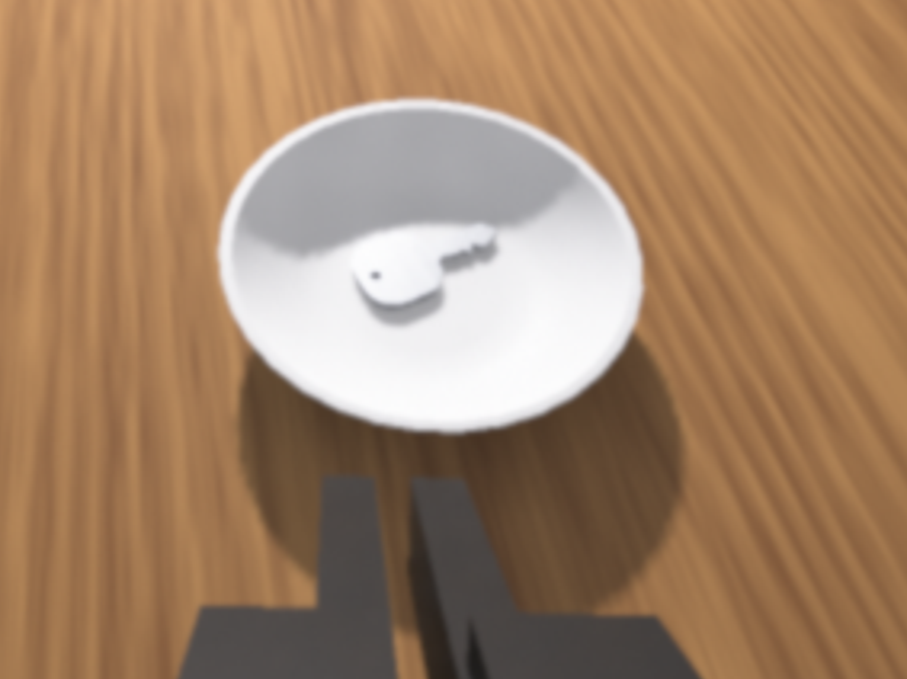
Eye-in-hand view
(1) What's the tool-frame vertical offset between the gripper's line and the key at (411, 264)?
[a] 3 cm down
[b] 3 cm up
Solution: b
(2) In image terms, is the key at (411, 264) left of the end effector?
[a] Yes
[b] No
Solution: b
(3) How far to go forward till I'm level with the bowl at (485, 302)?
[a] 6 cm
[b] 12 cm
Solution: b
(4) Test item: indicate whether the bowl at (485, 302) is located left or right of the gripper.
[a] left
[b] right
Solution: b
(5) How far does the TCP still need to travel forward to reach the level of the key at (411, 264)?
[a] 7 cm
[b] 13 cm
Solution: b
